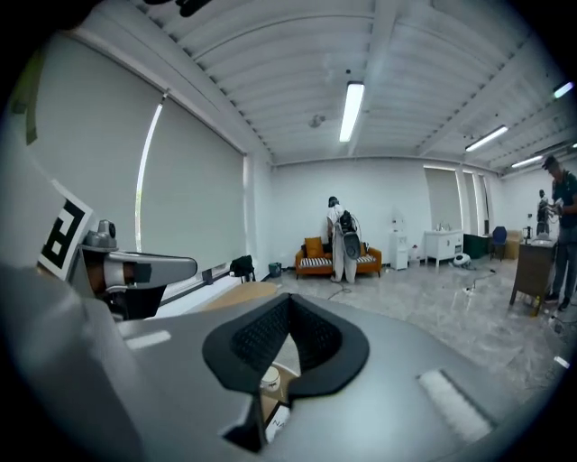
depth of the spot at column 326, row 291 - 7 feet
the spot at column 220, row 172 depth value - 6 feet
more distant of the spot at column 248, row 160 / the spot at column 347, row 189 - the spot at column 347, row 189
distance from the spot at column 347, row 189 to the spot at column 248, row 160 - 8 feet
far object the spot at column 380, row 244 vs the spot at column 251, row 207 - the spot at column 380, row 244
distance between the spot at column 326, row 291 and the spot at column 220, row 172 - 9 feet
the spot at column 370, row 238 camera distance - 10 feet
